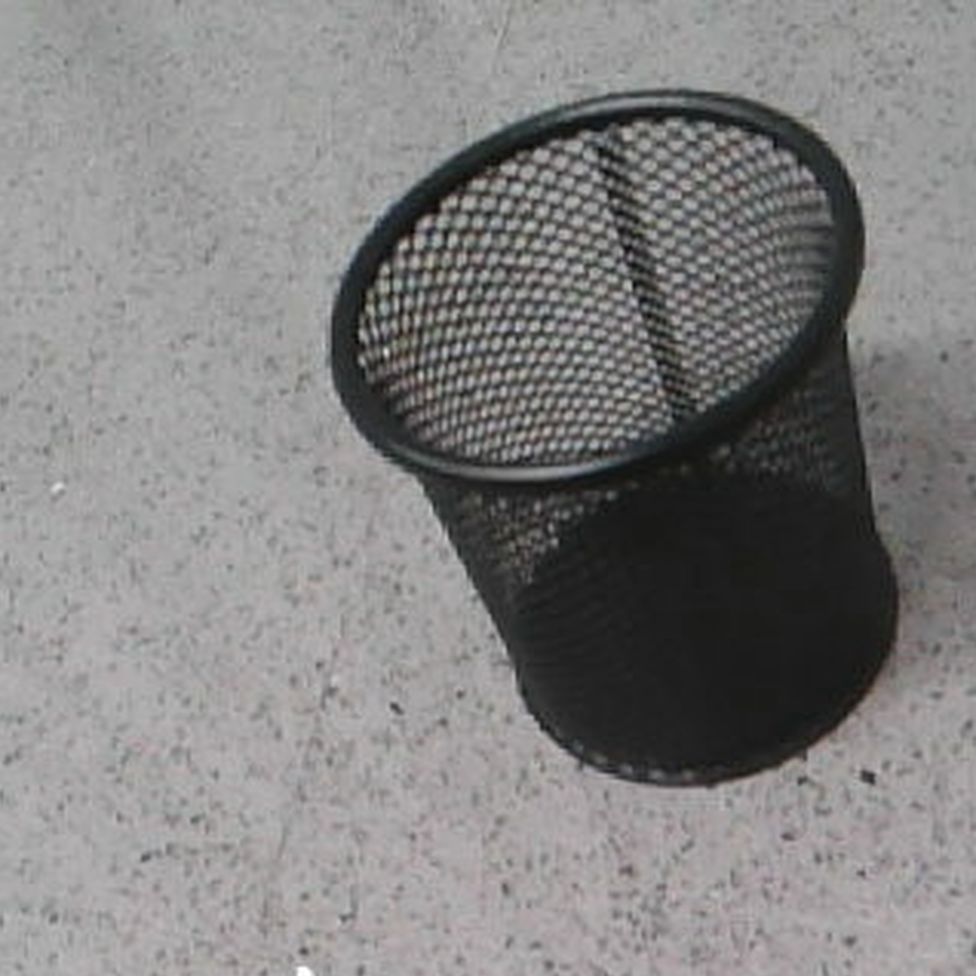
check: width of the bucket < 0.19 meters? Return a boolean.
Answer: true
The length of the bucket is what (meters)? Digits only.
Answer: 0.126
